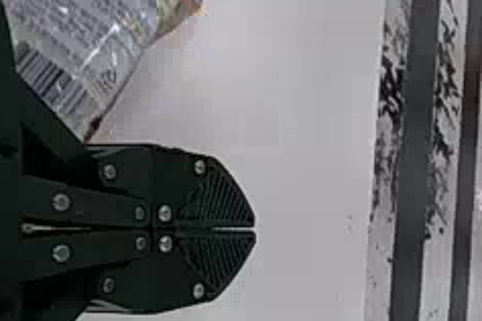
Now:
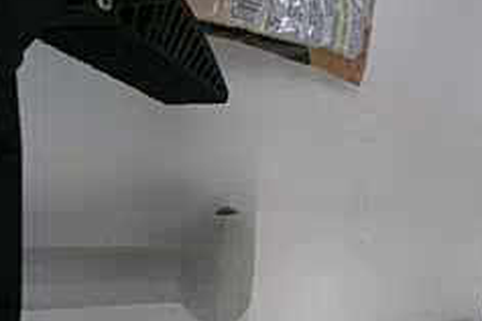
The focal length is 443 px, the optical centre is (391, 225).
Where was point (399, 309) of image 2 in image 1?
out of view
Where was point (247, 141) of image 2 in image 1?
out of view
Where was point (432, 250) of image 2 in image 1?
out of view
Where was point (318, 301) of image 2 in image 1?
out of view
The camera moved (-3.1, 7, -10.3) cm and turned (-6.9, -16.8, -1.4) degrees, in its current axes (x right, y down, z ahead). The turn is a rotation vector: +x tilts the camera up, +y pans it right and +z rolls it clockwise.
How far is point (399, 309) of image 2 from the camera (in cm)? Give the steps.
Match in image 1: out of view, so can't triangulate
Estimated depth: about 44.0 cm
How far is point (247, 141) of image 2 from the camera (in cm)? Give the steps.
Match in image 1: out of view, so can't triangulate
Estimated depth: about 31.0 cm
